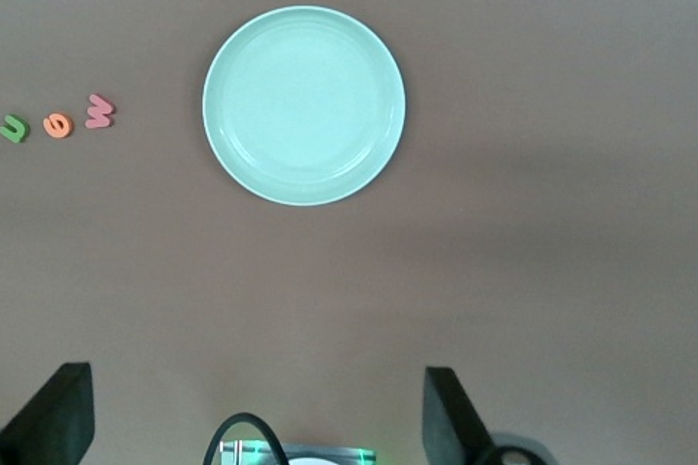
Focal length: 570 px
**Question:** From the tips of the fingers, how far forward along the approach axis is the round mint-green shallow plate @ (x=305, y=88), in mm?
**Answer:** That'd be 420 millimeters.

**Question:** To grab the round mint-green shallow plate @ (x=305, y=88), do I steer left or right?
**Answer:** Right!

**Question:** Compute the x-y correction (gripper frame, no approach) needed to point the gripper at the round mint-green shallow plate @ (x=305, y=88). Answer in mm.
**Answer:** Go 19 millimeters right and 99 millimeters up.

